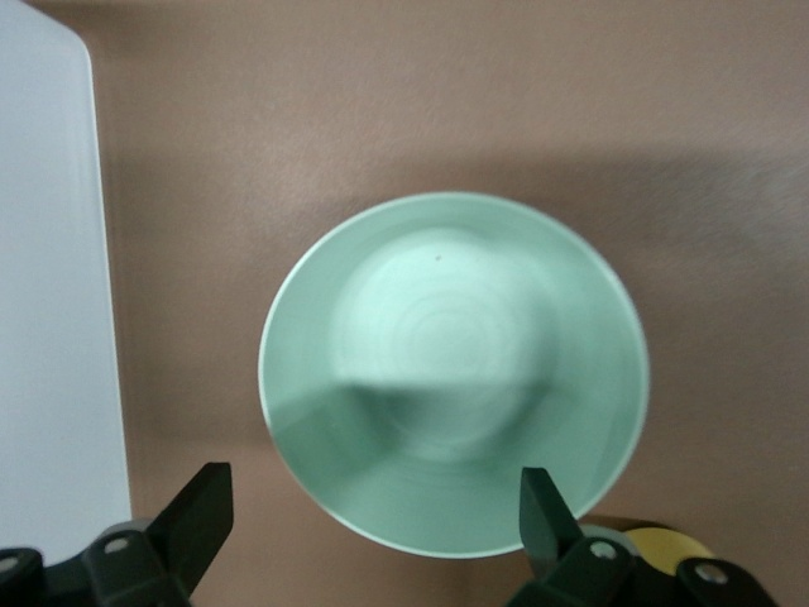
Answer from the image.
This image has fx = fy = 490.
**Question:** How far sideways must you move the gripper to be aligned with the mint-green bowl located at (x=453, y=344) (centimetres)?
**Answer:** Estimate: 2.8 cm to the right.

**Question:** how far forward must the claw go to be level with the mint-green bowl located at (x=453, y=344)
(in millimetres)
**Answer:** 32 mm from the fingertips.

